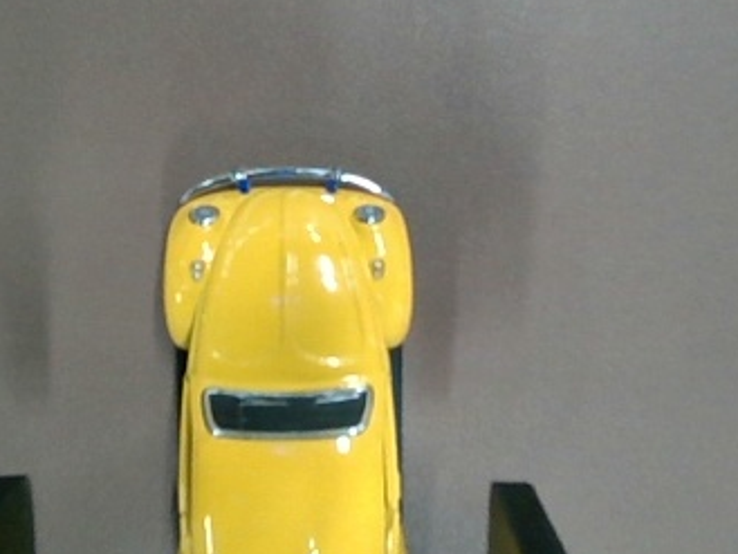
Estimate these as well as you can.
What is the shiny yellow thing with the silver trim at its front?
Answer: A toy car
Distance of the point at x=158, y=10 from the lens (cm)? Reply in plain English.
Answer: Roughly 17.0 centimetres.
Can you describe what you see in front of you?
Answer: I'm looking down at a shiny yellow toy car on a plain grey-brown surface. Its front end, with a silver bumper and headlights, points toward the top of my view, and its rear is cut off at the bottom. The dark tips of my gripper show at the lower edge.
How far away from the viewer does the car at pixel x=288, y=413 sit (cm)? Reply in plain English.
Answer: It's about 15.3 centimetres away.
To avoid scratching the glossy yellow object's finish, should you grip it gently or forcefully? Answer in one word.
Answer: Gently
